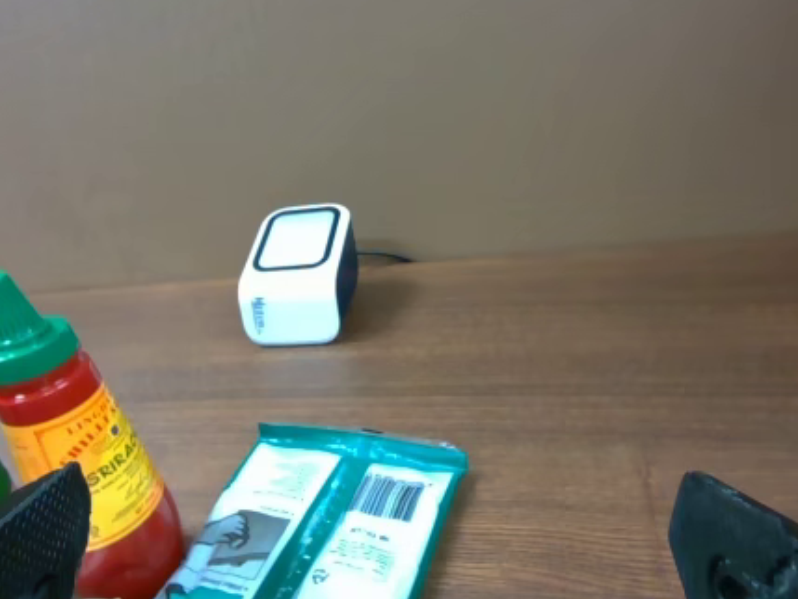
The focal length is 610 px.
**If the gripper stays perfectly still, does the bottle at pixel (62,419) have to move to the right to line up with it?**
Yes

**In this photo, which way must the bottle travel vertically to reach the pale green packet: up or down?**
Down

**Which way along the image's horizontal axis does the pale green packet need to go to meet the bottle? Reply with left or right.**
Left

